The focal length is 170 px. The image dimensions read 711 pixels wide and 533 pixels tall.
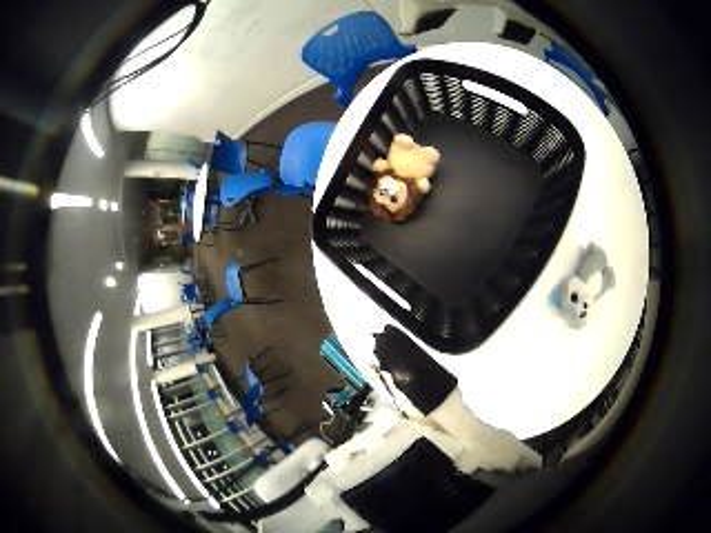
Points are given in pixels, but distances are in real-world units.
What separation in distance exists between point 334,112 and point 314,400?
3767mm

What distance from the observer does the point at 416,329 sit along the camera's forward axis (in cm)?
19.4

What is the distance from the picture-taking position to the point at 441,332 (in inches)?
7.94

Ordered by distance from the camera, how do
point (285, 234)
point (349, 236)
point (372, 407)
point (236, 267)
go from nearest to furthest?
point (349, 236) < point (372, 407) < point (236, 267) < point (285, 234)

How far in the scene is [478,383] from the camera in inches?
9.70

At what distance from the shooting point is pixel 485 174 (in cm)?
22.5

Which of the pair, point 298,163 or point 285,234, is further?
point 285,234

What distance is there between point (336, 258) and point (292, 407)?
3388 millimetres

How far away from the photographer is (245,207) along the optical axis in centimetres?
250.1

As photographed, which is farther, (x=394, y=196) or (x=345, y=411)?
(x=345, y=411)

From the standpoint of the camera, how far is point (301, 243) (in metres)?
1.813

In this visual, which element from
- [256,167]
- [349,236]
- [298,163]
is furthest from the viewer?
[256,167]

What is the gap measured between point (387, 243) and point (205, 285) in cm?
645.7

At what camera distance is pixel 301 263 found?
1.826 m

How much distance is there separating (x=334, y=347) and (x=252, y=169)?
309.5 centimetres

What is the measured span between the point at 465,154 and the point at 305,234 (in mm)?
1688

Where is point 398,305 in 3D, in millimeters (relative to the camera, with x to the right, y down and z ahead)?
(66, 59, 226)

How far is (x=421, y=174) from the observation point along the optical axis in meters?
0.238

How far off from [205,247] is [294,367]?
15.880ft

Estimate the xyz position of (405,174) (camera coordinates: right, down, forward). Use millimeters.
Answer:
(88, -144, 247)

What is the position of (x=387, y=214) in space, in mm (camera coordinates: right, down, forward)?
(66, -88, 294)

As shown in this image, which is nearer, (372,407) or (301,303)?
(372,407)

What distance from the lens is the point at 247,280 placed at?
8.417ft
